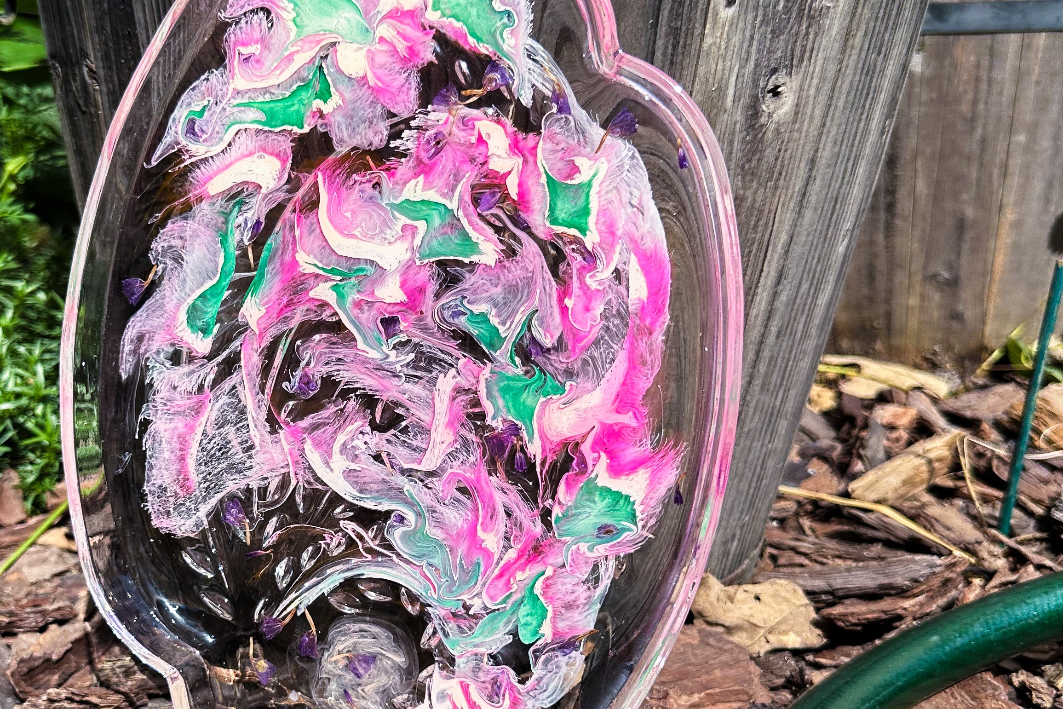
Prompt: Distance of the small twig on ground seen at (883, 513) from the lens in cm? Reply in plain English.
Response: The distance between the camera and the small twig on ground seen at (883, 513) comes out to 57.8 cm.

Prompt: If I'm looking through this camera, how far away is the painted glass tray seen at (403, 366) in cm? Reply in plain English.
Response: From where the picture was taken, the painted glass tray seen at (403, 366) is about 43.3 cm away.

